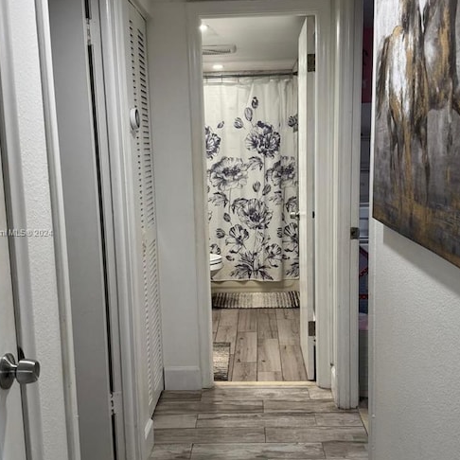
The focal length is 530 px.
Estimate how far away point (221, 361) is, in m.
3.50
